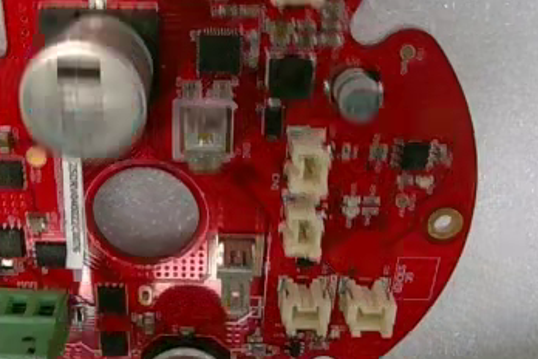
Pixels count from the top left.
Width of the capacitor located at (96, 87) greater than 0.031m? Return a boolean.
false

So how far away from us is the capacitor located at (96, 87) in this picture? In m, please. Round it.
approximately 0.08m

